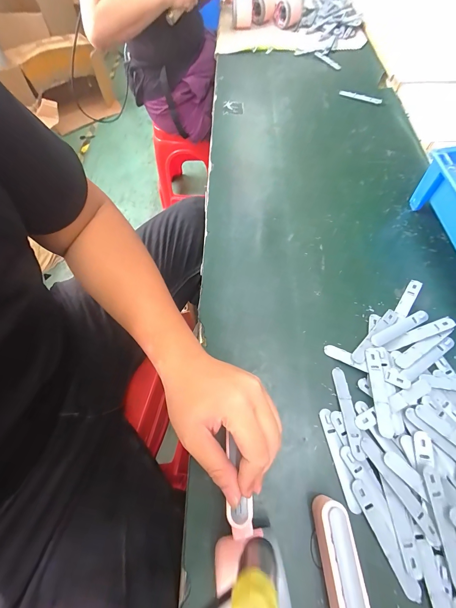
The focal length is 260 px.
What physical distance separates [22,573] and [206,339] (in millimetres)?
329

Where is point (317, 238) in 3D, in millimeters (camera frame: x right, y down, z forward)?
(142, -104, 410)

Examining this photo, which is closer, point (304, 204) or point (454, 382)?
point (454, 382)

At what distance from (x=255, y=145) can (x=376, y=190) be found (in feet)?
0.83

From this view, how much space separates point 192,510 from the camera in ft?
0.85

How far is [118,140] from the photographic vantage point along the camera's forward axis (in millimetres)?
1752

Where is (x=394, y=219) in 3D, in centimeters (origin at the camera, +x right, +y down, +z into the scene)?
(27.3, -13.9, 42.4)

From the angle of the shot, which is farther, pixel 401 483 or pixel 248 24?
pixel 248 24

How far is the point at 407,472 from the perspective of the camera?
0.837ft

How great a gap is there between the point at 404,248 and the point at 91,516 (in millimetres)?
571

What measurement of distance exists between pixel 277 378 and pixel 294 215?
0.27m

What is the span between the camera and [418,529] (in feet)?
0.80

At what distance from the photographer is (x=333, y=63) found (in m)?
0.66

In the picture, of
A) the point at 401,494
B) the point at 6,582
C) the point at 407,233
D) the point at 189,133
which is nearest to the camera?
the point at 401,494

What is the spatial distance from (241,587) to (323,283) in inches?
12.88

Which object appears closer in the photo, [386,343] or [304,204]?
[386,343]

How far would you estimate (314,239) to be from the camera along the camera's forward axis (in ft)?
1.34

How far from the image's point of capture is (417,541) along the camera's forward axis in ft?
0.78

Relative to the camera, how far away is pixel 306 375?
1.034 ft

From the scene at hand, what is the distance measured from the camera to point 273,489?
26.4 centimetres

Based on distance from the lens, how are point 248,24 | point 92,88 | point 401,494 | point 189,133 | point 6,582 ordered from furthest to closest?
1. point 92,88
2. point 189,133
3. point 248,24
4. point 6,582
5. point 401,494

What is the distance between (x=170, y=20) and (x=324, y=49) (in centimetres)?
45.0

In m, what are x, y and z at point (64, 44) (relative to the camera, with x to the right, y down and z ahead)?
(-1.088, -1.724, 1.718)
